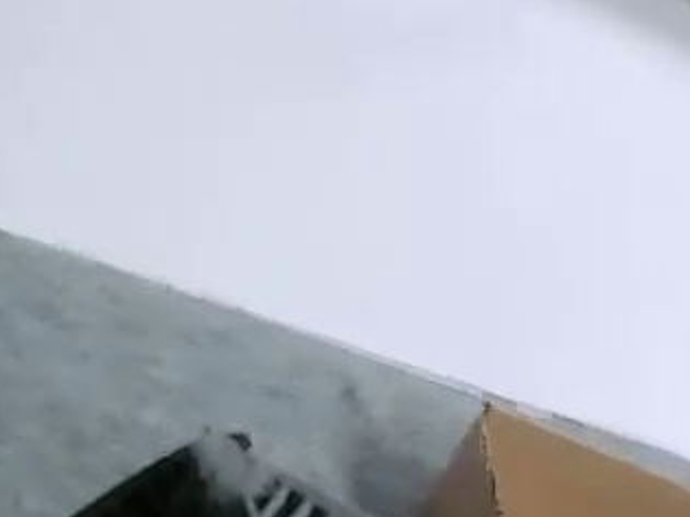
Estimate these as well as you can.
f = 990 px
Judging by depth only, is the wall at x=231, y=51 nearer to the viewer than the surface at x=658, y=224? Yes.
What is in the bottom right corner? a brown cardboard box
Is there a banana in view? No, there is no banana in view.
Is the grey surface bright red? No, that surface is grey, not red.
